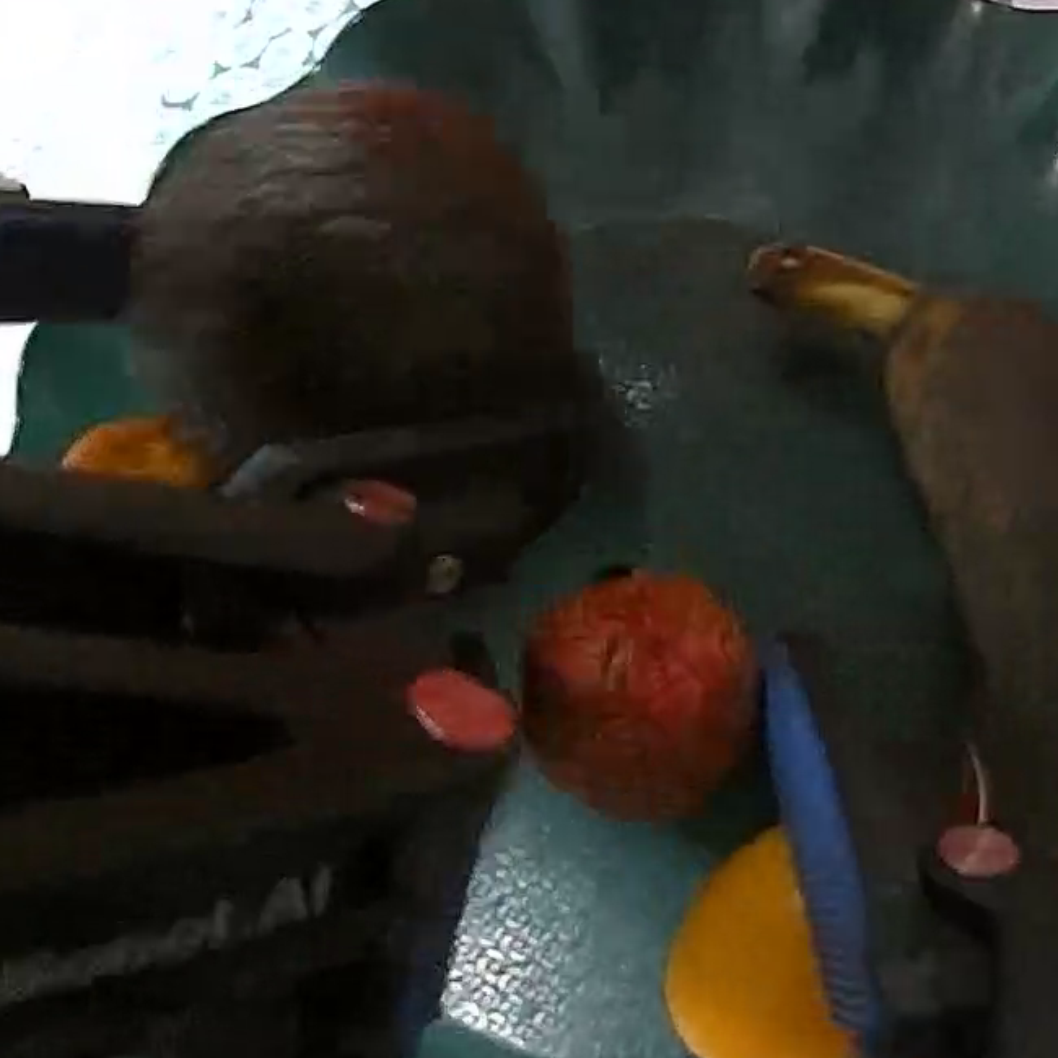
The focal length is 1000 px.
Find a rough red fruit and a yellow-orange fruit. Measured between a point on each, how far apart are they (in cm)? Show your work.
Rough red fruit: at (632, 692), depth ≈ 11.5 cm
Yellow-orange fruit: at (754, 961), depth ≈ 10.1 cm
Gap in the image plane ≈ 3.3 cm
Depth gap = 11.5 − 10.1 = 1.4 cm
Straight-line distance = √(gap in the image plane² + depth gap²) = √(3.3² + 1.4²) = 3.6 cm
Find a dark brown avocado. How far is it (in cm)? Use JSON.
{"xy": [350, 277], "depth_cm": 11.3}
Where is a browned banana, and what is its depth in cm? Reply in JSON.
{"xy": [1047, 570], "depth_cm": 11.1}
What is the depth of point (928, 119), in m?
0.161
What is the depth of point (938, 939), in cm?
7.2
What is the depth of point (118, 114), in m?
0.231
